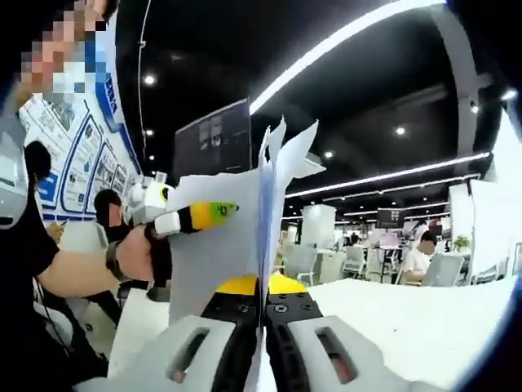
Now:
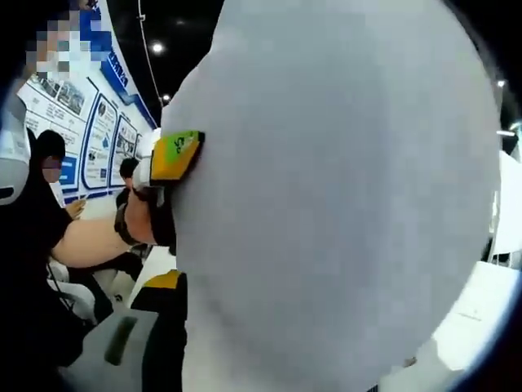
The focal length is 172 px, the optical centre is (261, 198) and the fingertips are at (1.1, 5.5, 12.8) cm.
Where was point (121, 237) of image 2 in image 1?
[114, 274]
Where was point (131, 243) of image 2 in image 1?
[121, 281]
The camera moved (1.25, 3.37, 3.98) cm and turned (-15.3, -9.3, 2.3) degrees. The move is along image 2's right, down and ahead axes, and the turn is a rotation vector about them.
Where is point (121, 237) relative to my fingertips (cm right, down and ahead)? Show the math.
Same point in image 1: (114, 274)
Lens distortion: too large to triangulate
Depth: about 18.7 cm
Right of the camera: about -20.5 cm
Down from the camera: about 5.7 cm
From the fingertips = (right, down, depth) - fingertips = (-20.5, 5.7, 18.7) - (1.1, 5.5, 12.8) = (-21.6, 0.2, 5.9) cm
Between the fingers? no
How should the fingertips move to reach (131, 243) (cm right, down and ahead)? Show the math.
Same point in image 1: (121, 281)
Lens distortion: too large to triangulate
Depth: about 19.8 cm
Right of the camera: about -19.4 cm
Down from the camera: about 6.8 cm
From the fingertips = (right, down, depth) - fingertips = (-19.4, 6.8, 19.8) - (1.1, 5.5, 12.8) = (-20.5, 1.3, 7.0) cm
Between the fingers? no
